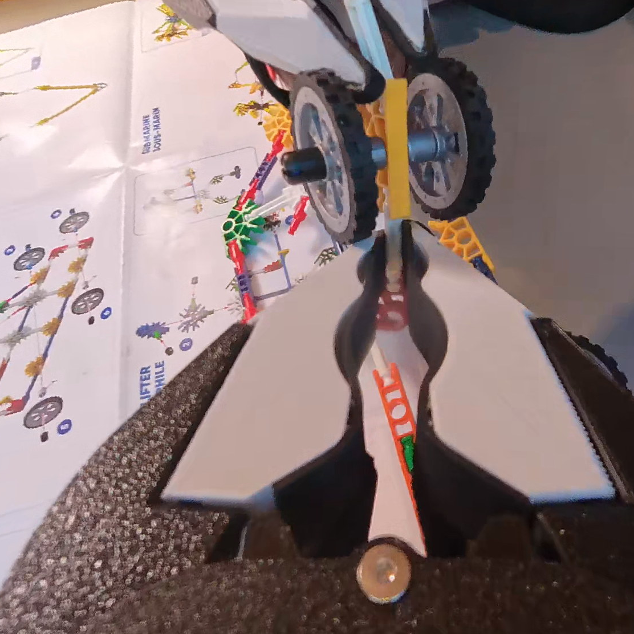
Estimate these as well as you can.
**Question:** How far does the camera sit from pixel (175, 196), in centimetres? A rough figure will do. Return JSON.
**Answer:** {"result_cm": 28}

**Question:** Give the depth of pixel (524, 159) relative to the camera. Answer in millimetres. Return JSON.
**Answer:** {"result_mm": 228}

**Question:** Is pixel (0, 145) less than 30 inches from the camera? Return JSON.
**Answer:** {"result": true}

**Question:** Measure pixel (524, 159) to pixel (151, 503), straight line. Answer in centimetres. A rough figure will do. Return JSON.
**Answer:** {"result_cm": 24}

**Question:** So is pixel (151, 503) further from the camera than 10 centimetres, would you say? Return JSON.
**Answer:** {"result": false}

